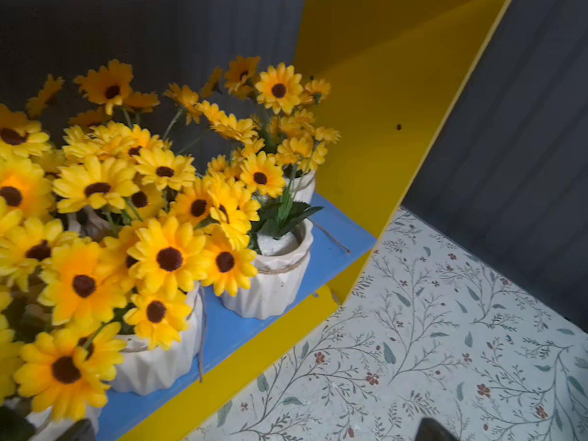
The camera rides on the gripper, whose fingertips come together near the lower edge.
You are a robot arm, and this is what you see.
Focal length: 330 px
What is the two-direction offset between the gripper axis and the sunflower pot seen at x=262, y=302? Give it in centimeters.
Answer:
right: 0.7 cm, down: 8.5 cm
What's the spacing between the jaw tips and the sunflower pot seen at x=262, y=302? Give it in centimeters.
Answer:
about 20.0 cm
